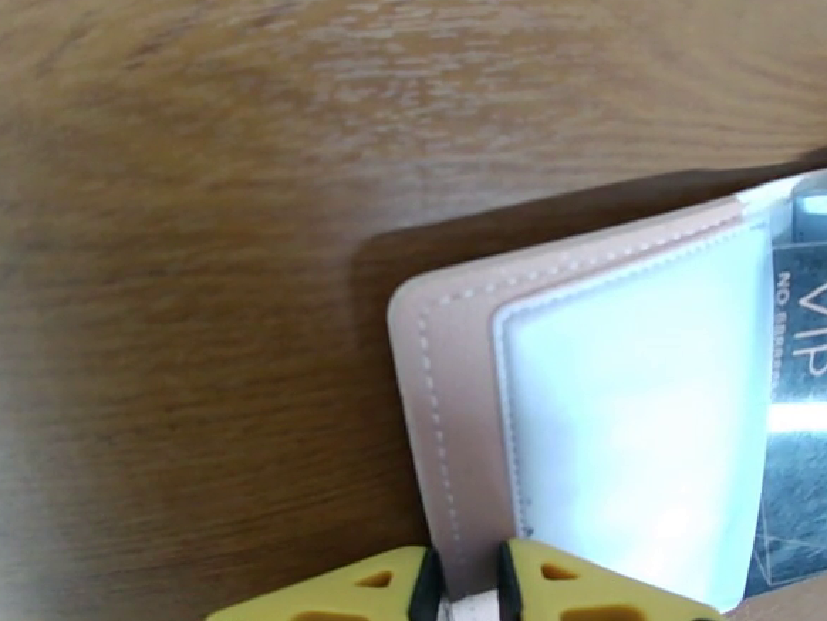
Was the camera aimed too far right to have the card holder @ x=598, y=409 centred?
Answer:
no
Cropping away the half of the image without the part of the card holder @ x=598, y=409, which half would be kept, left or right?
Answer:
right
